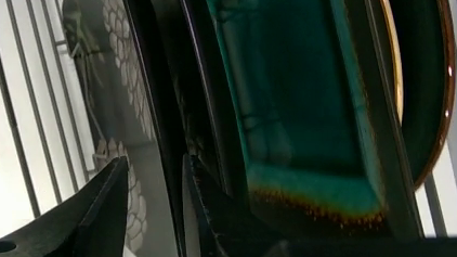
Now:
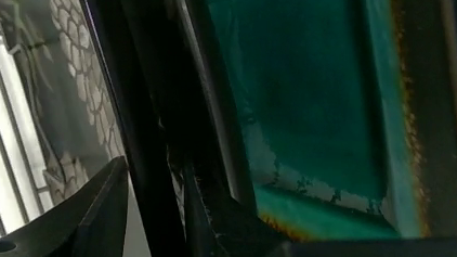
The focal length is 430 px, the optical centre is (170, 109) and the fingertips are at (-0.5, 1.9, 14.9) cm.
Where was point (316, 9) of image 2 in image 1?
[300, 5]
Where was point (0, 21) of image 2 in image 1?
[65, 32]
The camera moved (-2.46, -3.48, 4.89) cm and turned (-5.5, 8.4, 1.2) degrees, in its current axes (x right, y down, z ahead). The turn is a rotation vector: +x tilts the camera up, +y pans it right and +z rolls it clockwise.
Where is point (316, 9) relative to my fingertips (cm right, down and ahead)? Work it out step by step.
Match in image 1: (300, 5)
Lens distortion: small
Without the rotation = (300, 5) rotated by (5.5, -8.4, -1.2) degrees = (234, -38)
Disparity in x = 234 − 316 = -82 px
Pixels from centre = 234 − 170 = 64 px
Depth = (focal length × move right − pixels from centre × move ahead) ÷ disparity = (430 × (-2.46) − 64 × 4.89) ÷ (-82) = (-1057.8 − 312.96) ÷ (-82) = -1370.76 ÷ (-82) = 16.7 cm
Right of the camera = (x − centre x) × depth ÷ focal length = (316 − 170) × 16.7 ÷ 430 = 5.7 cm
Down from the camera = (y − centre y) × depth ÷ focal length = (9 − 109) × 16.7 ÷ 430 = -3.9 cm
Offset = (right, down, depth) − fingertips = (5.7, -3.9, 16.7) − (-0.5, 1.9, 14.9) = (6.2, -5.8, 1.8) cm
Would closing now pinch that exact spot? no
